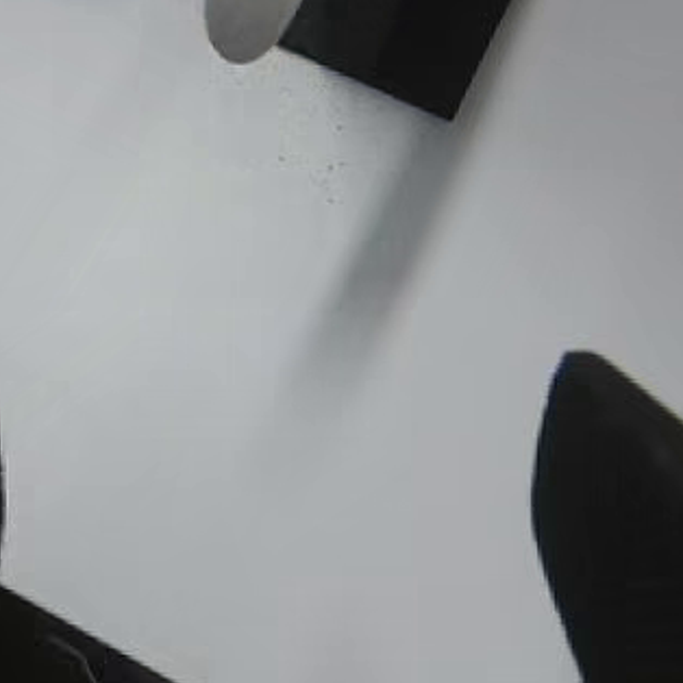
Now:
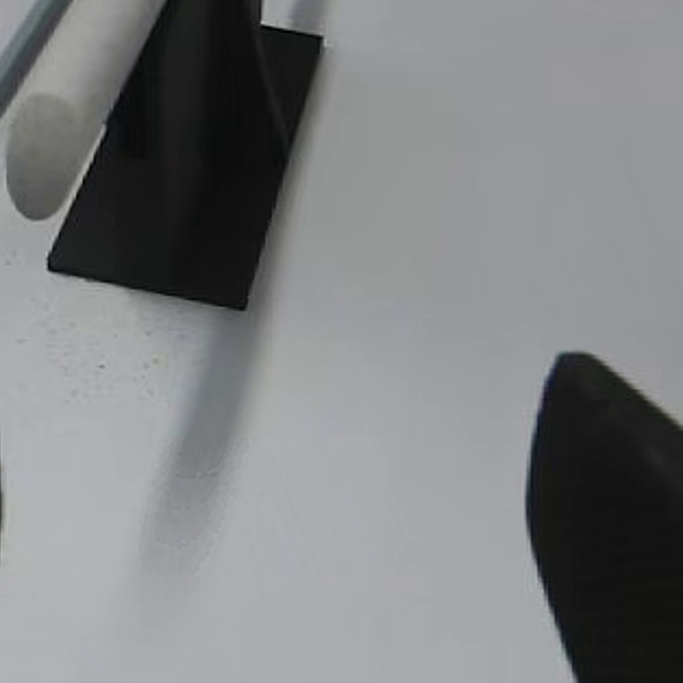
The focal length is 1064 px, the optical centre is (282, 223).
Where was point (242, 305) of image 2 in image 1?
[450, 114]
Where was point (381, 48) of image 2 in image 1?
out of view
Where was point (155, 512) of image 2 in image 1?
[314, 335]
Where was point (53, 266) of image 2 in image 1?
hidden
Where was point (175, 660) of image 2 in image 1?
[308, 496]
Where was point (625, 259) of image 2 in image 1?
out of view
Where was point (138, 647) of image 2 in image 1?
[273, 474]
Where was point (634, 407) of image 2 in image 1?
on the gripper
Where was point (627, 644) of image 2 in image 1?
on the gripper
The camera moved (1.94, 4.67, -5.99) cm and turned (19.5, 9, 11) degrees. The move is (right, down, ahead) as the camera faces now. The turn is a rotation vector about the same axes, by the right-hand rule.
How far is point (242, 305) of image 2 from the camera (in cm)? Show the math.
Same point in image 1: (450, 114)
Lens distortion: small
With the camera's turn undone = (450, 114) rotated by (-19.5, -9, -11) degrees = (294, 465)
Parallax in y = 465 - 305 = 160 px
Pixels from centre = 465 - 223 = 242 px
Depth = (focal length * move down - pixels from centre * move ahead) / parallax = (1064 * 4.67 - 242 * (-5.99)) / 160 = (4968.88 - (-1449.58)) / 160 = 6418.46 / 160 = 40.1 cm
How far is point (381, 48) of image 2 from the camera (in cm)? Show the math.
Same point in image 1: out of view, so can't triangulate
Depth by eye ~ 50.4 cm
